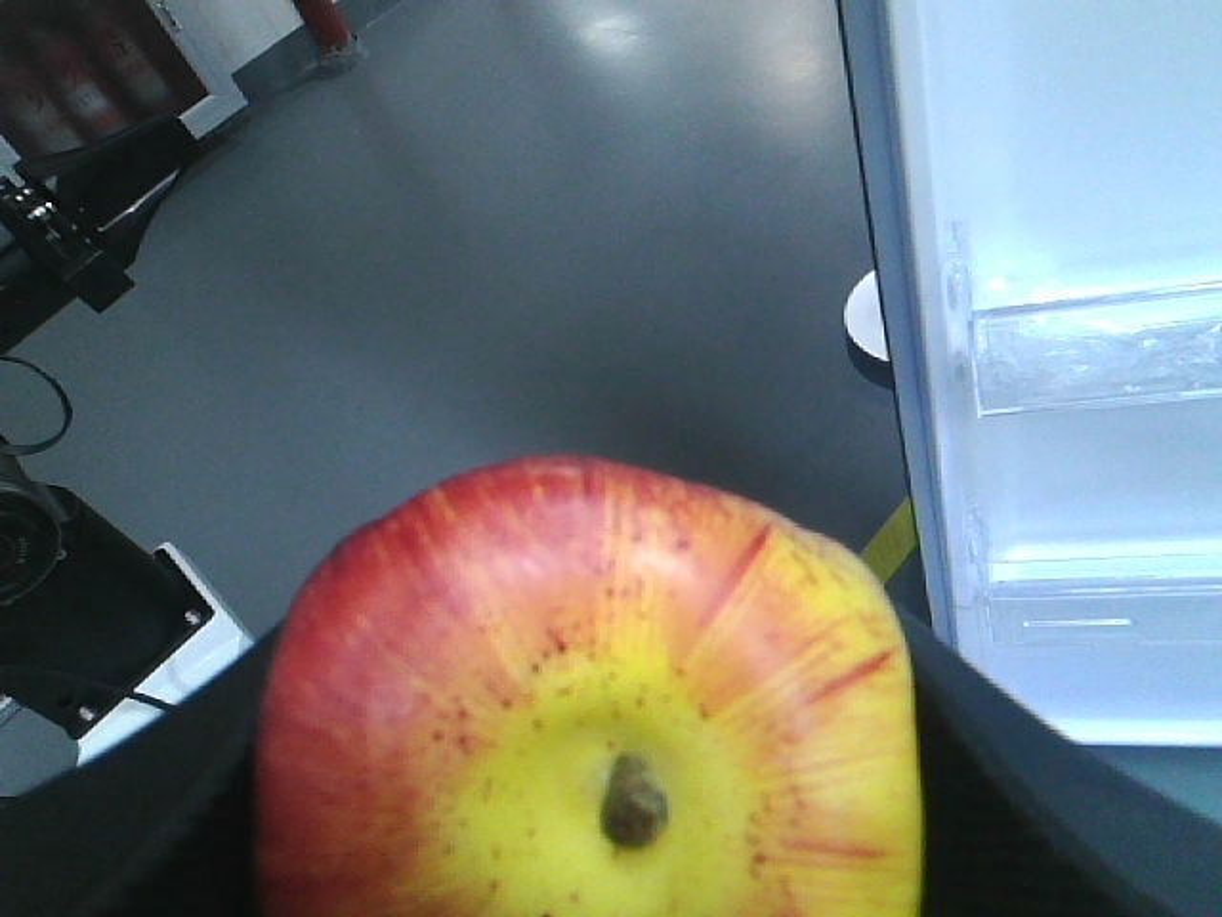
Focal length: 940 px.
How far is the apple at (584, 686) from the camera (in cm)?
8.7
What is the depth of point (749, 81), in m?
2.353
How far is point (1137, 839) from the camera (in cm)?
7.0
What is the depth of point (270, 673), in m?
0.087
